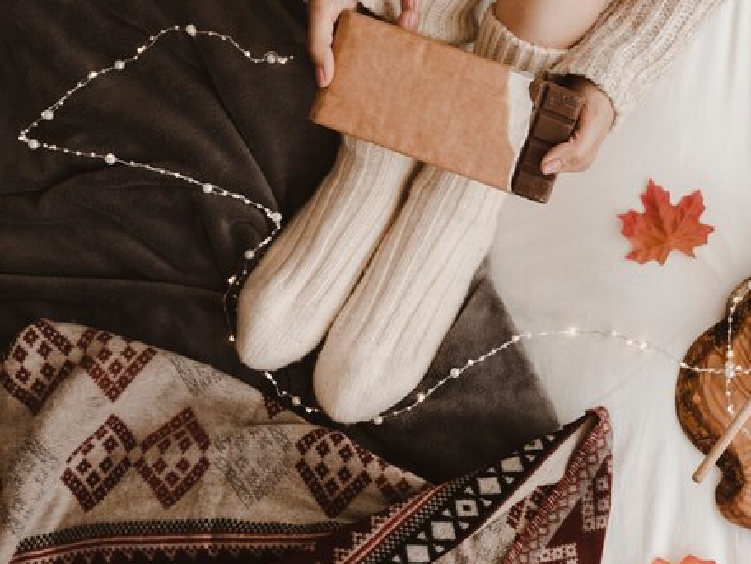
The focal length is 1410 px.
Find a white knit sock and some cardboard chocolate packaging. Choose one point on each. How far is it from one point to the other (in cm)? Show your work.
White knit sock: pixel (415, 272), depth ≈ 99.5 cm
Cardboard chocolate packaging: pixel (445, 104), depth ≈ 88.5 cm
Difference in the image plane ≈ 11.0 cm
Depth difference = 99.5 - 88.5 = 11.0 cm
Distance = sqrt(difference in the image plane^2 + depth difference^2) = sqrt(11.0^2 + 11.0^2) = 15.6 cm
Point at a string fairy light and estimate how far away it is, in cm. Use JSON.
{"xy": [521, 337], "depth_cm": 103.3}
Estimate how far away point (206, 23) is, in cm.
104.1
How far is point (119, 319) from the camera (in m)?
1.025
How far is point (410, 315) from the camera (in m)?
0.999
